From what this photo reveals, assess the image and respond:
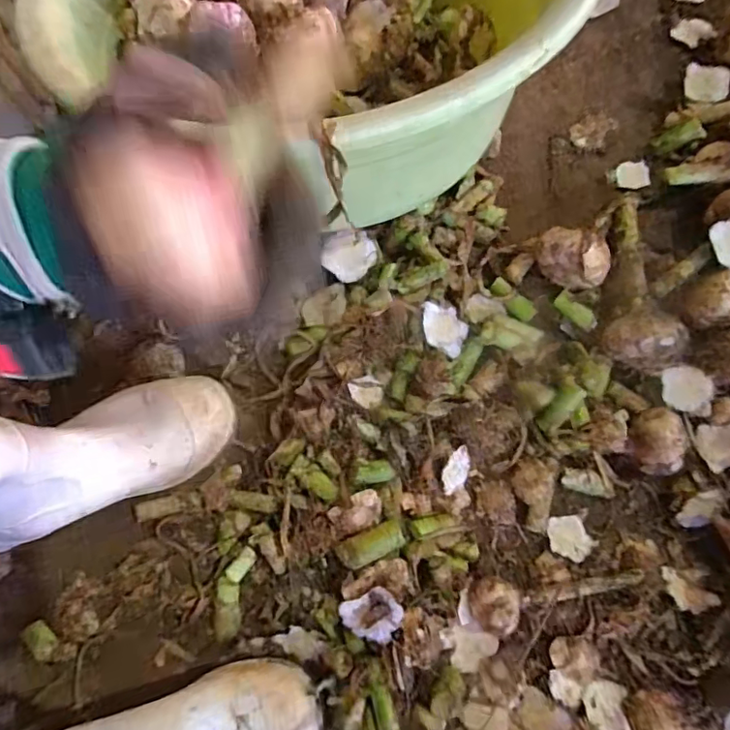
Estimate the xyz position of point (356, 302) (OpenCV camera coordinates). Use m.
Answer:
(-0.008, -0.060, 0.524)

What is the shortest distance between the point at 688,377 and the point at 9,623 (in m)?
0.635

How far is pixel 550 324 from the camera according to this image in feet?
1.720

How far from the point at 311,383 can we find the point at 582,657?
0.317 meters

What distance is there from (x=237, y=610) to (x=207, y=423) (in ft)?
0.513

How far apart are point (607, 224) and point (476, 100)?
0.246 m

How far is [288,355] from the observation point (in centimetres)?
51.8

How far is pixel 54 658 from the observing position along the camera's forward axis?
0.462 metres

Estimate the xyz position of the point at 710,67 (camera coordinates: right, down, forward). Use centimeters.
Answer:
(36.8, -31.7, 57.8)

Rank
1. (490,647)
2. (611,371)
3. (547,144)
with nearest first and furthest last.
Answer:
(490,647)
(611,371)
(547,144)

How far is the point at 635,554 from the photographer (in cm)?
46.2

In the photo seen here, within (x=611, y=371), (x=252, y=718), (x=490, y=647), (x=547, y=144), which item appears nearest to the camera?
(x=252, y=718)

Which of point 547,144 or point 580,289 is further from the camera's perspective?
point 547,144

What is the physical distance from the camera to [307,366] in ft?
1.660

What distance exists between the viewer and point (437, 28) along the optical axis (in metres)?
0.464

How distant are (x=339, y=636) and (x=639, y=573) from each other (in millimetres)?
251

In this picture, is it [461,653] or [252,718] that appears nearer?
[252,718]

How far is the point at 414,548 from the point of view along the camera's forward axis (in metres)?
0.456

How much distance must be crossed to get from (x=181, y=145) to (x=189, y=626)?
1.368 feet

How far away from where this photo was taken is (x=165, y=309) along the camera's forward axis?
190 millimetres

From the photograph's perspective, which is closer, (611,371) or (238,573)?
(238,573)

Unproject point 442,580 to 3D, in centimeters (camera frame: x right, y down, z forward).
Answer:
(6.3, 17.4, 43.8)

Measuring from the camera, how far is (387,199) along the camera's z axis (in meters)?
0.444
